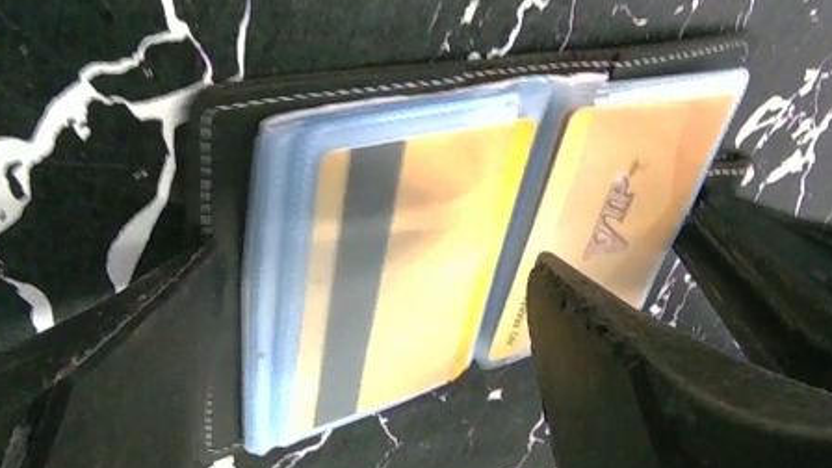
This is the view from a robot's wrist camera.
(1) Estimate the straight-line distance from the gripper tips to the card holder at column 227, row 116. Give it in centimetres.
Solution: 4.2
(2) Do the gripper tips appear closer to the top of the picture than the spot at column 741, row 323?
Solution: yes
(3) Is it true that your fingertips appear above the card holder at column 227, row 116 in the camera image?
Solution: no
